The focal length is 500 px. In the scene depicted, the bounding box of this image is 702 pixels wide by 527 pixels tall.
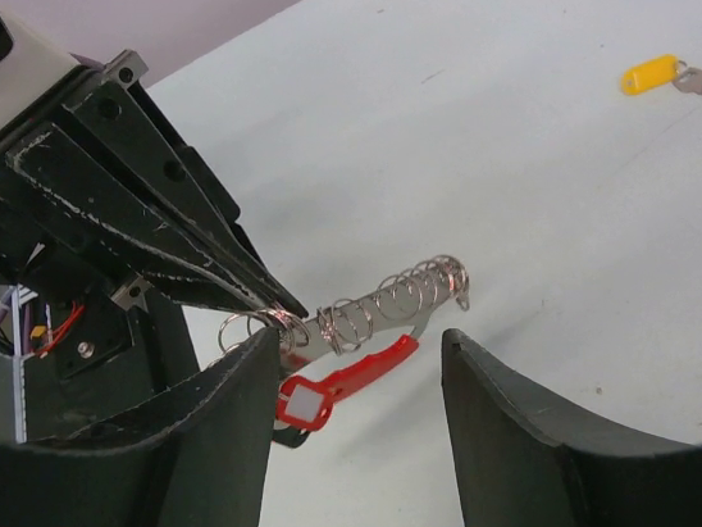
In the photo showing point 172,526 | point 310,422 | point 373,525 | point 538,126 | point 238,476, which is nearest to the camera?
point 172,526

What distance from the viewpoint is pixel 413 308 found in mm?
218

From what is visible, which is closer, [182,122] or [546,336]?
[546,336]

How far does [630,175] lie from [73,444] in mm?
416

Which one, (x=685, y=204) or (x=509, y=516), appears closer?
(x=509, y=516)

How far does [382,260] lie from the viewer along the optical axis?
1.340 ft

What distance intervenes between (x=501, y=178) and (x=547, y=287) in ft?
0.353

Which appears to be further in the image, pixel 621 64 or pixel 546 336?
pixel 621 64

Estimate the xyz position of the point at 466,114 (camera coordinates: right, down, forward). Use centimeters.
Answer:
(10.7, -13.7, 46.4)

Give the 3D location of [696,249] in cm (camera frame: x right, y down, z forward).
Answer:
(23.9, -1.0, 33.8)

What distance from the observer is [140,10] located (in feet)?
2.059

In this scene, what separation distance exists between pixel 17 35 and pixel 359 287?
27.1 centimetres

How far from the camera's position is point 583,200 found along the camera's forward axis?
0.383 metres

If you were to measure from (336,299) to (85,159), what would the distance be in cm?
23.8

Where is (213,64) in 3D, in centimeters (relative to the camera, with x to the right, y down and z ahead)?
(-17.0, -24.5, 62.9)

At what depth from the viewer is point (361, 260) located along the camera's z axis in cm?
41.4

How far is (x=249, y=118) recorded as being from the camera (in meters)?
0.553

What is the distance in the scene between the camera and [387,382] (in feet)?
1.162

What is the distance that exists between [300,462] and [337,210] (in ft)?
0.702

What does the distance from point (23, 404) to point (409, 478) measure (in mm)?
347

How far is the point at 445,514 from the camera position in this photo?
30.0 cm

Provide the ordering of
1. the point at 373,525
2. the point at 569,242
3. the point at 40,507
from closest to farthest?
the point at 40,507
the point at 373,525
the point at 569,242

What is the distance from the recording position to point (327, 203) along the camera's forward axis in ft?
1.499
